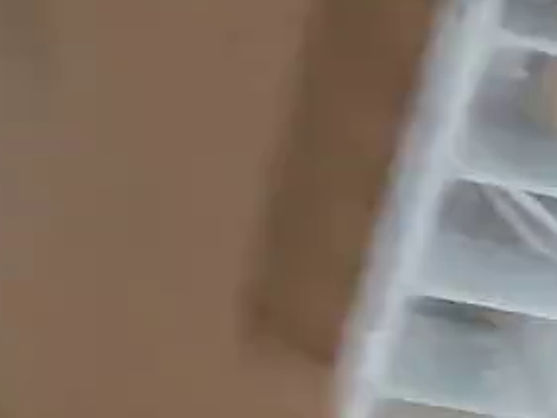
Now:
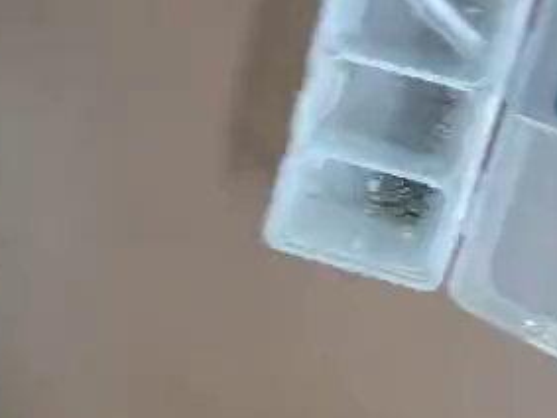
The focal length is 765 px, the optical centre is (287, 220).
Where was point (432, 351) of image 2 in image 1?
out of view
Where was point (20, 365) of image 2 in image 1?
out of view
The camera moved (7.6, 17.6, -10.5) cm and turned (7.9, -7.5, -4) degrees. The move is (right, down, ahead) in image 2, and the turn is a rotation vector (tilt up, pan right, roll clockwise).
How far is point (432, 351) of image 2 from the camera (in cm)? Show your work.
In image 1: out of view, so can't triangulate
Depth by eye ≈ 56.4 cm
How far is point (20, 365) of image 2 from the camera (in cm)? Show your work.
In image 1: out of view, so can't triangulate
Depth by eye ≈ 62.9 cm
